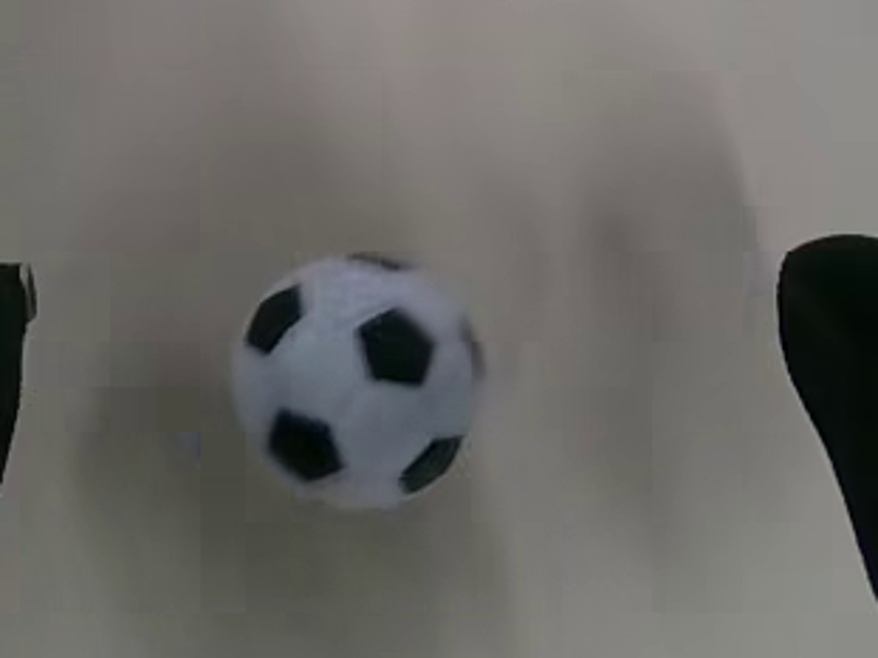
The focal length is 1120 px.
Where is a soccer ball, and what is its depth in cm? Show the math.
Location: (354, 382)
Edges: (232, 381), (484, 381)
Size in the image = 484 - 232 = 252 px
Physical size: about 2.3 cm
Depth = focal length * physical size / size in the image = 1120 * 2.3 / 252 = 10.2 cm
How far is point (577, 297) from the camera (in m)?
0.119
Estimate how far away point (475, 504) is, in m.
0.111
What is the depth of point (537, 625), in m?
0.108
